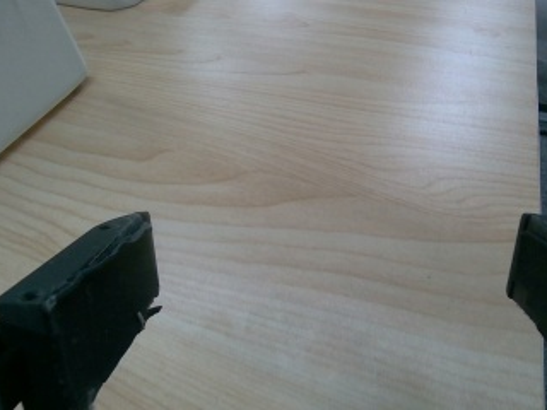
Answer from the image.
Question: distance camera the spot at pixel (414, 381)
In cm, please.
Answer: The spot at pixel (414, 381) sits about 13.0 cm away.

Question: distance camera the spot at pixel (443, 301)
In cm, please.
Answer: The spot at pixel (443, 301) sits about 14.7 cm away.

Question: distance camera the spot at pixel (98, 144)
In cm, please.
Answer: The spot at pixel (98, 144) sits about 22.8 cm away.

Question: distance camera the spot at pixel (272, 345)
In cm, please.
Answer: The spot at pixel (272, 345) sits about 14.5 cm away.

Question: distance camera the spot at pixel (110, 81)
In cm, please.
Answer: The spot at pixel (110, 81) sits about 26.8 cm away.

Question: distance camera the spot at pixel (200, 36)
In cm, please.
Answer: The spot at pixel (200, 36) sits about 29.6 cm away.

